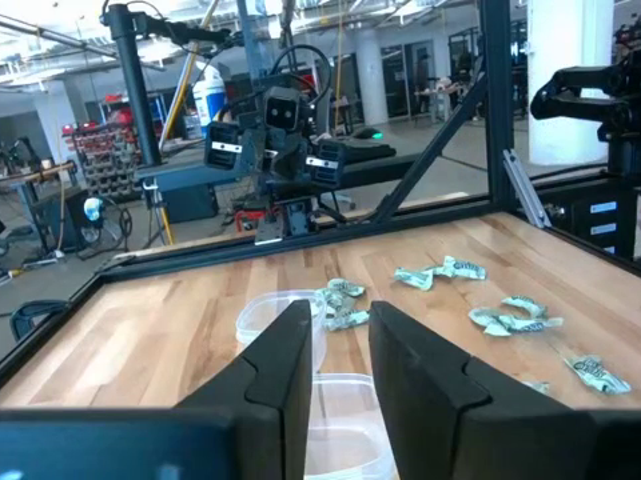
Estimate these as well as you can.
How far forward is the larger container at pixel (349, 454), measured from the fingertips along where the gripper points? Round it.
0.10 meters.
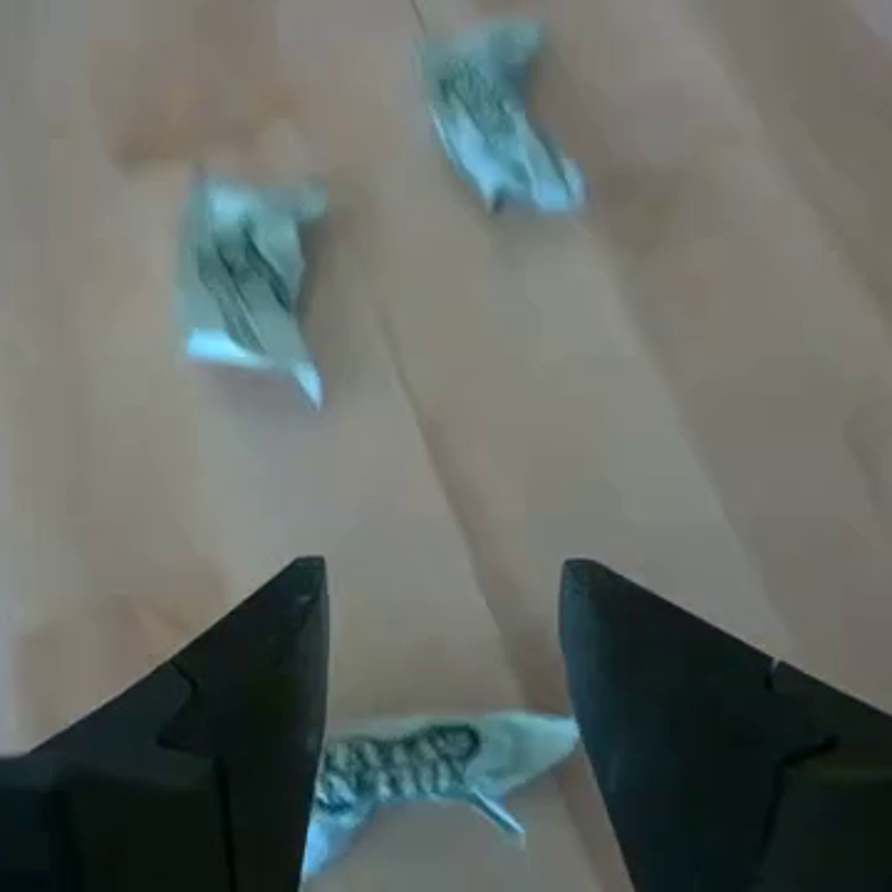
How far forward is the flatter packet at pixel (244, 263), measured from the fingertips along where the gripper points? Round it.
0.07 meters.
